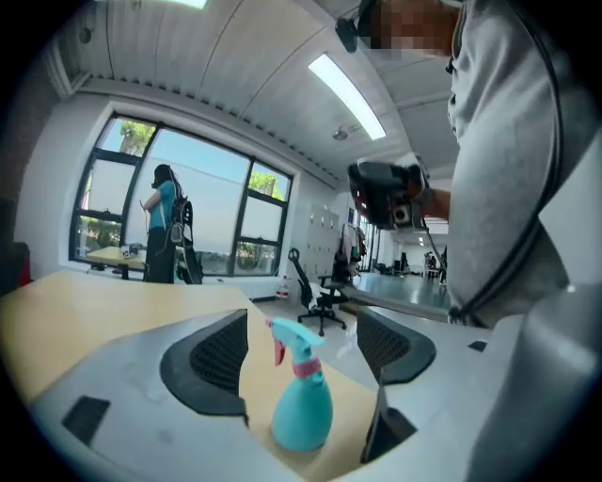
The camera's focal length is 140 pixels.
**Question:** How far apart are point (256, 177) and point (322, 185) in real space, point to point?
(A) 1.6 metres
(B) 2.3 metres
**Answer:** (A)

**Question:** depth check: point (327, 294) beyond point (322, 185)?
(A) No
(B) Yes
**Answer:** (A)

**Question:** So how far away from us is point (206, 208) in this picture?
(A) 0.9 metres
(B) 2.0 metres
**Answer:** (B)

